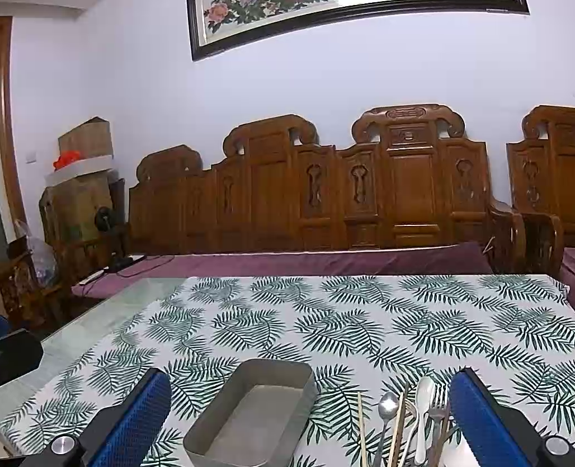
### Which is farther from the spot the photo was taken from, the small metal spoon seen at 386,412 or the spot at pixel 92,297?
The spot at pixel 92,297.

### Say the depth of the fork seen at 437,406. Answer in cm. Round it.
41 cm.

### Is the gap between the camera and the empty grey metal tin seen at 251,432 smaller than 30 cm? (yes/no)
No.

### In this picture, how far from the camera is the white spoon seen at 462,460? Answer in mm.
306 mm.

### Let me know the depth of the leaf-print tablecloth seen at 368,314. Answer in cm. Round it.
72 cm.

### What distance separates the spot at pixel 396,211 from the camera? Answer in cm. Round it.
151 cm.

